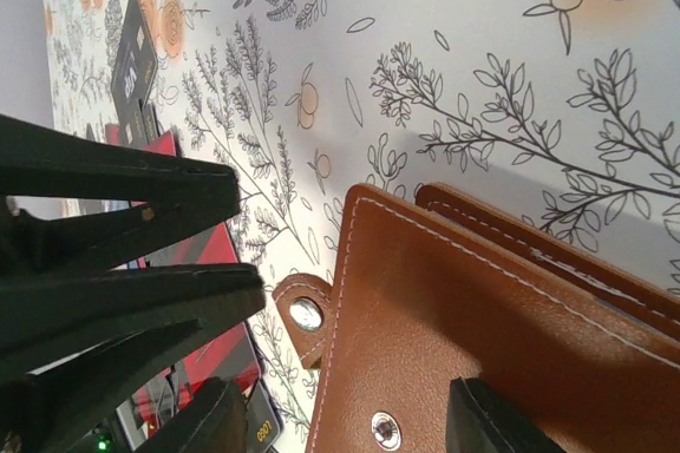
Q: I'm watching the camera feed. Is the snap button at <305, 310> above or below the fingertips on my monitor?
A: above
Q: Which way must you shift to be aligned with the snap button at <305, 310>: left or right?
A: left
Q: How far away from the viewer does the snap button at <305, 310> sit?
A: 13.1cm
